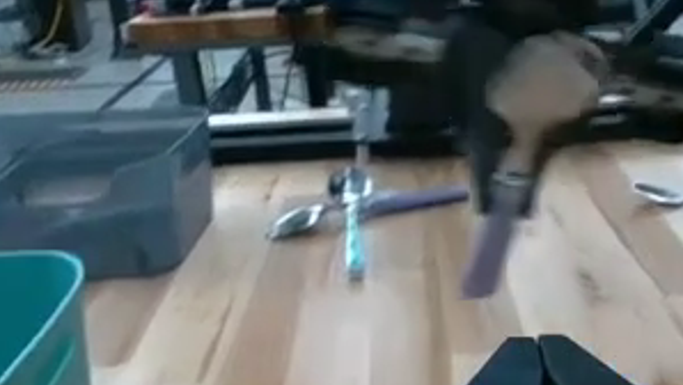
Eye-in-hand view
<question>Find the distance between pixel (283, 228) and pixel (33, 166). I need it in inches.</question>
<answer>around 9.6 inches</answer>
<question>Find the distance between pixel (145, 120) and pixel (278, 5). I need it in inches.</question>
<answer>around 45.0 inches</answer>
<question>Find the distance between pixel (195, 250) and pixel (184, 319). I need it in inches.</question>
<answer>around 3.8 inches</answer>
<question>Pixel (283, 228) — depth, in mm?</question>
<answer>around 576 millimetres</answer>
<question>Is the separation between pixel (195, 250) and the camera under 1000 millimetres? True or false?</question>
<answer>true</answer>
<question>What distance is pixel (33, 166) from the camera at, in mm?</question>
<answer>around 685 millimetres</answer>
